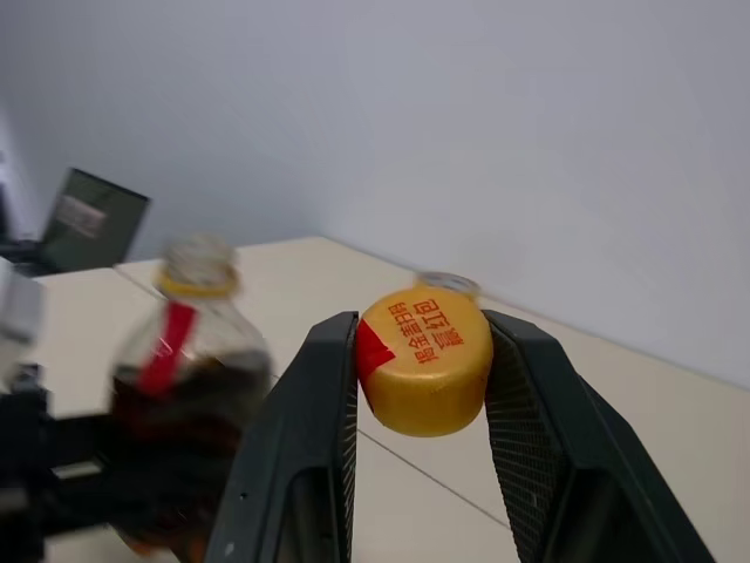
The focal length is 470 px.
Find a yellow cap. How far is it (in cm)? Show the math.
Location: (423, 339)
Endpoints: (424, 285), (424, 435)
Apparent size = 435 - 285 = 150 px
Actual size ≈ 3.0 cm
Depth = focal length · actual size / apparent size = 470 · 3.0 / 150 = 9.4 cm
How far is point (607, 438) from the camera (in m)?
0.06
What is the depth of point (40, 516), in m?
0.15
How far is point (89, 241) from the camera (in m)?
0.88
